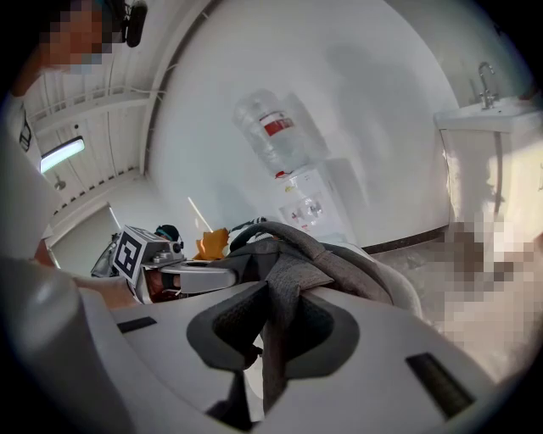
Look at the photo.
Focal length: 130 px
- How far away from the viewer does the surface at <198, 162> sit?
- 1.245 m
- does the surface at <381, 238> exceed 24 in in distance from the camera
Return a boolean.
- true
